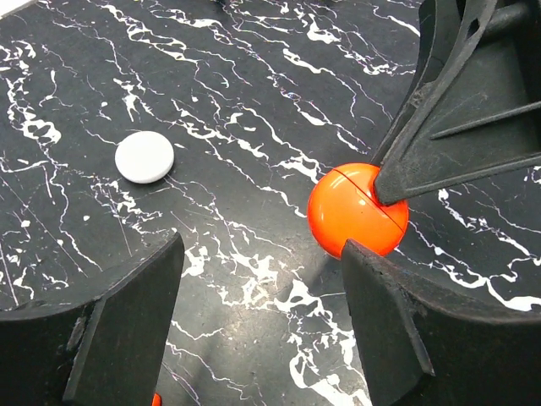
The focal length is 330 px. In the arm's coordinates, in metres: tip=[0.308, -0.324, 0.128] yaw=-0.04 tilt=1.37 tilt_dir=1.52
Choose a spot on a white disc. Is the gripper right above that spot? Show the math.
White disc: pixel (145, 154)
Where the gripper would land: (253, 302)
Error right in the image ≈ -0.097 m
Error up in the image ≈ 0.121 m
Image right, in the arm's axes = (cos(yaw), sin(yaw)) = (cos(-0.04), sin(-0.04)) = (0.999, -0.040)
Image up, in the arm's axes = (-sin(yaw), cos(yaw)) = (0.040, 0.999)
Move = error right * image right + error up * image up = -0.097 * (0.999, -0.040) + 0.121 * (0.040, 0.999) = (-0.092, 0.125) m
Target = tip + move = (0.308, -0.324) + (-0.092, 0.125) = (0.216, -0.199) m
Length of the move = sqrt((-0.092)^2 + 0.125^2) = 0.155 m
Lined up (within 0.02 m)? 0.155 >= 0.02, so no
